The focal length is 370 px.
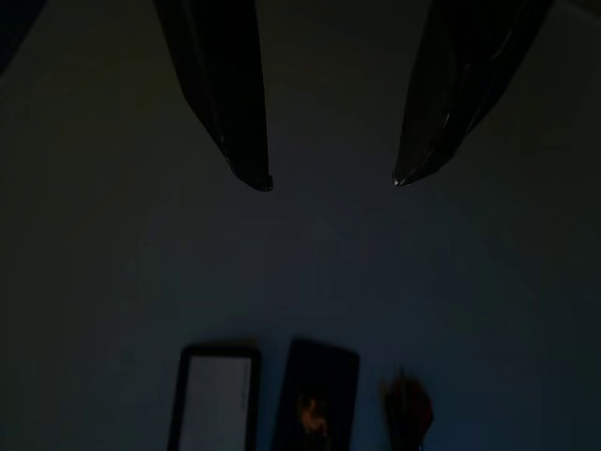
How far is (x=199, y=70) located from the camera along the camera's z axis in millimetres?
66

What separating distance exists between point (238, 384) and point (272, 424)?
0.040 meters

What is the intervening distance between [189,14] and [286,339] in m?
0.270

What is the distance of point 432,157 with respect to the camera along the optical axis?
8.8 cm

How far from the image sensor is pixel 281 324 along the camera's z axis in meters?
0.304

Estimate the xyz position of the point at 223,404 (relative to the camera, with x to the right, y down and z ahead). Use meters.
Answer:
(-0.054, 0.121, 0.262)

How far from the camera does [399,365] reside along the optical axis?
1.073 feet

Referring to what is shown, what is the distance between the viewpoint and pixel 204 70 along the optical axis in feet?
0.215

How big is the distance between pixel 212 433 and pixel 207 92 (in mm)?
250

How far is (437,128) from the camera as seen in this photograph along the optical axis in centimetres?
8.2

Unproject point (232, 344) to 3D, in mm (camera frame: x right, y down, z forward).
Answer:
(-52, 86, 284)

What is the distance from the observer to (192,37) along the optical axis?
61mm

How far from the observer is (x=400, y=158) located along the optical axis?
0.108m

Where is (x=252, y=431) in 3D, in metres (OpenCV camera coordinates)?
(-0.034, 0.141, 0.263)

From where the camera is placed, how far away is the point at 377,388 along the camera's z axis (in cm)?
31.2
